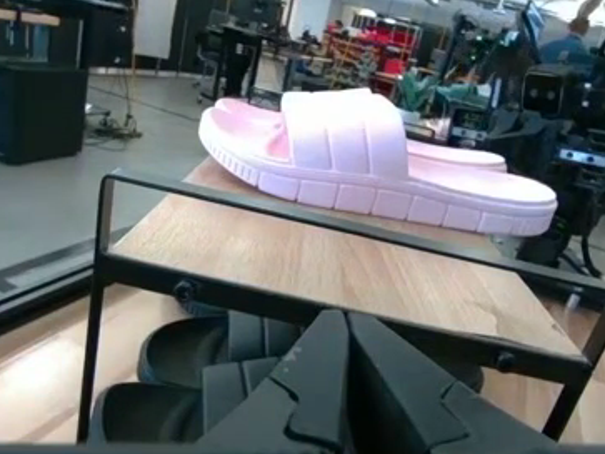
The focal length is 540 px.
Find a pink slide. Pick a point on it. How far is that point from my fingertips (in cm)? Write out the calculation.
Where the fingertips would meet: pixel (355, 339), depth ~ 11.0 cm
Pink slide: pixel (329, 162), depth ~ 32.7 cm
Forward = object depth - fingertip depth = 32.7 - 11.0 = 21.7 cm
Right of the fingertips ~ 0.4 cm
Down from the fingertips ~ -6.8 cm
Straight-line distance = sqrt(forward**2 + right**2 + down**2) = sqrt(21.7**2 + 0.4**2 + (-6.8)**2) = 22.7 cm
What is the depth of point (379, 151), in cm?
32.6
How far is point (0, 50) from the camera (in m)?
3.227
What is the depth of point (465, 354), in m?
0.217
